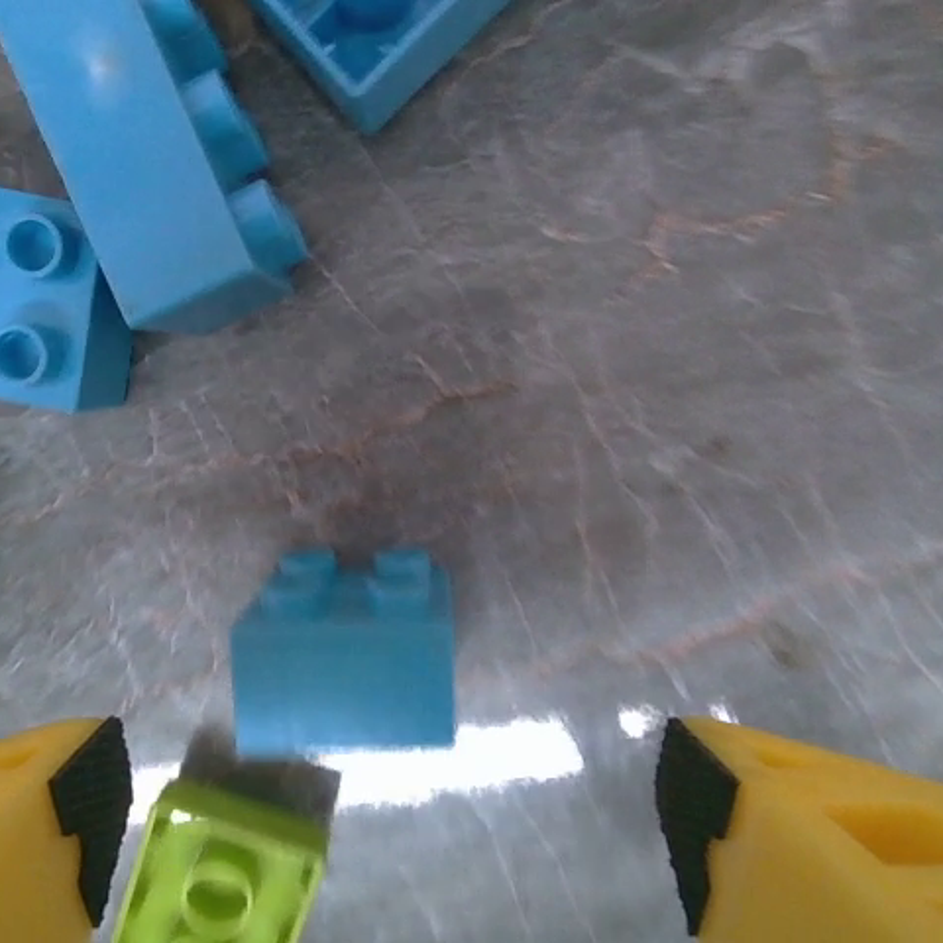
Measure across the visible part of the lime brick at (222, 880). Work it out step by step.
Real size ≈ 3.2 cm
Opposite edges: (138, 856), (309, 906)
Size in the image = sqrt((309 - 138)^2 + (906 - 856)^2) = 178 px
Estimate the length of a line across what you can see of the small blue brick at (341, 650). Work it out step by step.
Real size ≈ 3.2 cm
Opposite edges: (230, 656), (454, 645)
Size in the image = sqrt((454 - 230)^2 + (656 - 645)^2) = 224 px
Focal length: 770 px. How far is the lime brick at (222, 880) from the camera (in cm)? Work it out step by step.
Depth = focal length * real size / size in the image = 770 * 3.2 / 178 = 13.8 cm
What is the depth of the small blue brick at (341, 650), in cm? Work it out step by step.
Depth = focal length * real size / size in the image = 770 * 3.2 / 224 = 11.0 cm
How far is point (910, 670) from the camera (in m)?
0.136
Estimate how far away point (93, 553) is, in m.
0.141
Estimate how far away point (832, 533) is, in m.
0.134
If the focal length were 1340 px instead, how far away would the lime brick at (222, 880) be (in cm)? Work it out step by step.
Depth = focal length * real size / size in the image = 1340 * 3.2 / 178 = 24.1 cm
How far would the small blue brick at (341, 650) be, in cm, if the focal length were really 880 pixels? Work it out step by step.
Depth = focal length * real size / size in the image = 880 * 3.2 / 224 = 12.6 cm
